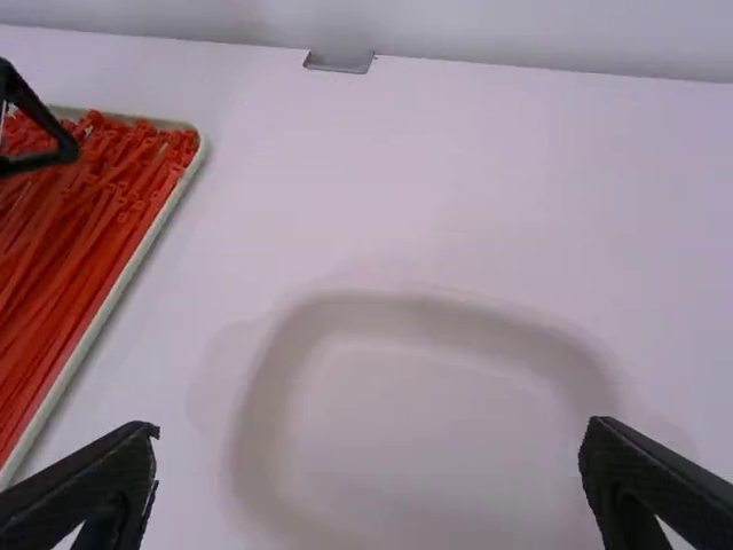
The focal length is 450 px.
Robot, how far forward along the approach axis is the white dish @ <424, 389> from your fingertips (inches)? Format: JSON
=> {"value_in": 5.3}
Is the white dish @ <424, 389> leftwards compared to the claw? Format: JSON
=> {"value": false}
